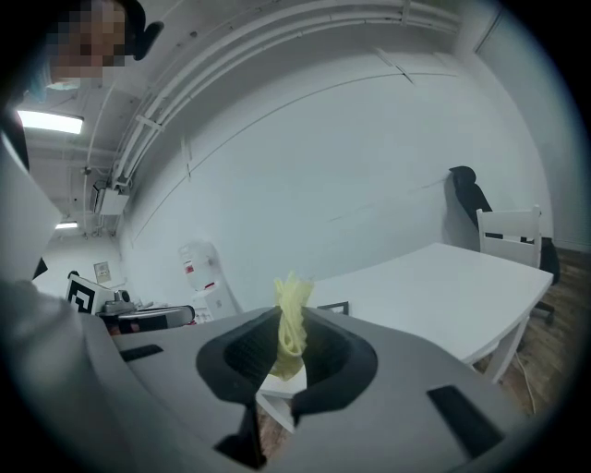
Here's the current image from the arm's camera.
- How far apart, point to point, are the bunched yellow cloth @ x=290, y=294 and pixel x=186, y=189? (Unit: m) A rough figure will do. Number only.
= 1.84
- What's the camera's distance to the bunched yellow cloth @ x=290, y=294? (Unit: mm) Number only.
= 107
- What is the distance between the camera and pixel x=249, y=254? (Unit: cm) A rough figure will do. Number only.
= 115
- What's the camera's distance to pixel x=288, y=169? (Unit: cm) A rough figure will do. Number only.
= 100
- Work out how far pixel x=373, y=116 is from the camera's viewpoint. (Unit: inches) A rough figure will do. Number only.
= 30
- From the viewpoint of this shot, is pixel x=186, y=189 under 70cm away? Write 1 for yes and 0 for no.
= 0
